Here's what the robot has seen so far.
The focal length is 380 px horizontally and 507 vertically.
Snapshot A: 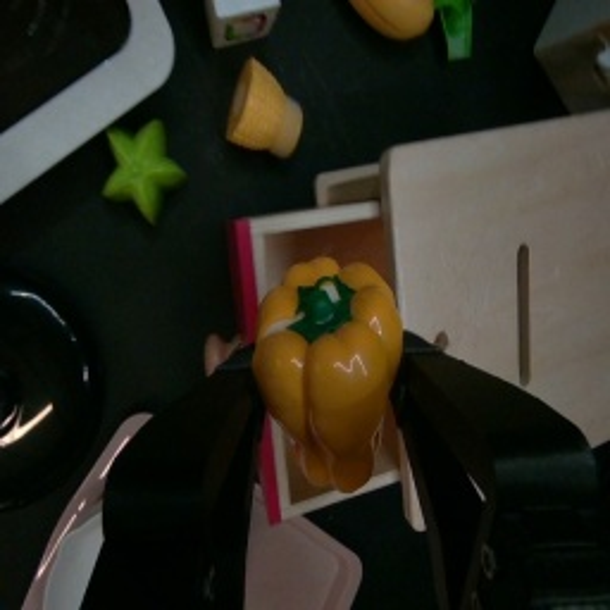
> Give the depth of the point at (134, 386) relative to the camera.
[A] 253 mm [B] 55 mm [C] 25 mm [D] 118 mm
A
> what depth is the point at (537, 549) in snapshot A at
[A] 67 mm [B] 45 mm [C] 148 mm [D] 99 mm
A
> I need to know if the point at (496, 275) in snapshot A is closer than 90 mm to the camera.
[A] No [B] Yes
A
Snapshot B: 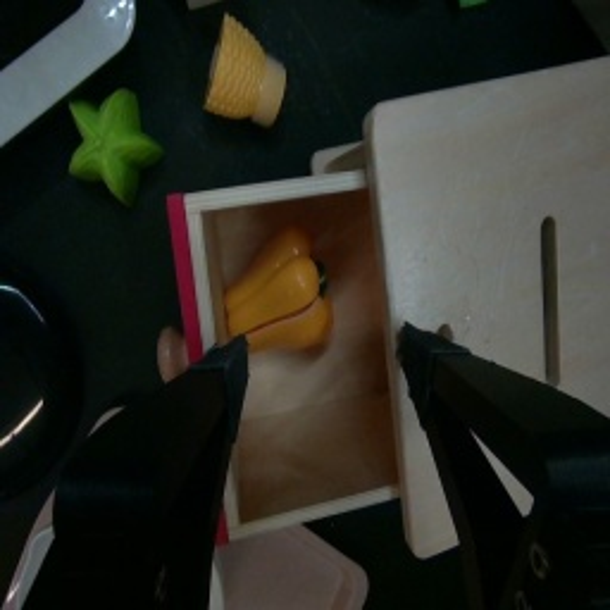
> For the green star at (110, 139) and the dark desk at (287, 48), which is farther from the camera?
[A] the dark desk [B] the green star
A
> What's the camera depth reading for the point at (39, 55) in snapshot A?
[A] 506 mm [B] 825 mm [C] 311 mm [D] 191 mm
D
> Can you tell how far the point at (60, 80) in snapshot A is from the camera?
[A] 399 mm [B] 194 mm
B
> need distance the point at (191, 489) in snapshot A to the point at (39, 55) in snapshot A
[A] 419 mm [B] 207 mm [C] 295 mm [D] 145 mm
B
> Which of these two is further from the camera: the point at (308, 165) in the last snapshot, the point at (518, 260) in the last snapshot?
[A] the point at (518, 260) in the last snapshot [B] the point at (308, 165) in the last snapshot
B
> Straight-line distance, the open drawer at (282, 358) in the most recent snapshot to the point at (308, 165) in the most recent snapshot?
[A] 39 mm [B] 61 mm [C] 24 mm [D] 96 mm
D
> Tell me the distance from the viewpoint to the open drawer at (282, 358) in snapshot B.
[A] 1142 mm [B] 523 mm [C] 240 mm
C
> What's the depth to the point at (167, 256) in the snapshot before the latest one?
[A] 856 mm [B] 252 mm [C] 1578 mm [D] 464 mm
B
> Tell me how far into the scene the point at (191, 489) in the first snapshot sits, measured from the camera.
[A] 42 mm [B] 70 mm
B
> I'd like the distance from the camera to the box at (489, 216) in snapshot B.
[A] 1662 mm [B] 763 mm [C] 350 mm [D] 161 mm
D
